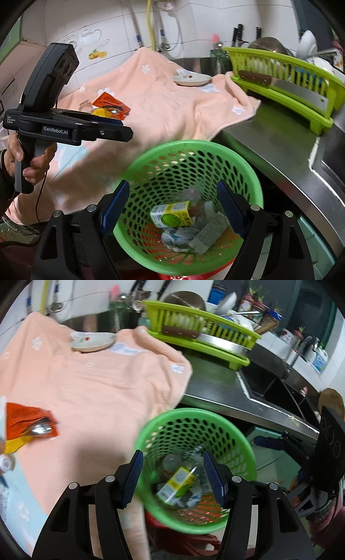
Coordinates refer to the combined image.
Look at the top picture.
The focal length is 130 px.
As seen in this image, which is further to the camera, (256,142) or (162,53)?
(162,53)

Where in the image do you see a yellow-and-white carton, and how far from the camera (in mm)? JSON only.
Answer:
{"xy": [170, 215], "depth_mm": 278}

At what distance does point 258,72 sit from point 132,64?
0.57 metres

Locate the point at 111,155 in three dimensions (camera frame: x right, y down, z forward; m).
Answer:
(-0.132, 0.018, 0.265)

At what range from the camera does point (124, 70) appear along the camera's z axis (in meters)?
0.58

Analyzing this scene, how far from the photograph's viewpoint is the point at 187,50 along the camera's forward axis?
65.0 cm

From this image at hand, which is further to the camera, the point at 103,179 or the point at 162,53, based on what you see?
the point at 162,53

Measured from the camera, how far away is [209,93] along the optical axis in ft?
1.26

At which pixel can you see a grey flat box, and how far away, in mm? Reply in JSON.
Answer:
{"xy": [209, 235], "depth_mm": 232}

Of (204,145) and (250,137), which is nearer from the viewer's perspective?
(250,137)

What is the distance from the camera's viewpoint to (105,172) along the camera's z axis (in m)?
0.27

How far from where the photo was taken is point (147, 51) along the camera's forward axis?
53.7 cm

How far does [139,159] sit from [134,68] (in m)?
0.52

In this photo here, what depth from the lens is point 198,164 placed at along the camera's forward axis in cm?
32.9

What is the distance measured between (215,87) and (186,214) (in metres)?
0.47

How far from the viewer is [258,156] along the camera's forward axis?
0.20 m

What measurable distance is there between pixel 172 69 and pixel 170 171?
21.02 inches

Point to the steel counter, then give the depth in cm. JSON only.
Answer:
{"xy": [280, 146], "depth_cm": 20.3}

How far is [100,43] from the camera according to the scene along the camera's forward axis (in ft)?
1.51

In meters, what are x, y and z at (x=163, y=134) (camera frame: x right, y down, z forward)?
(-0.020, -0.027, 0.297)
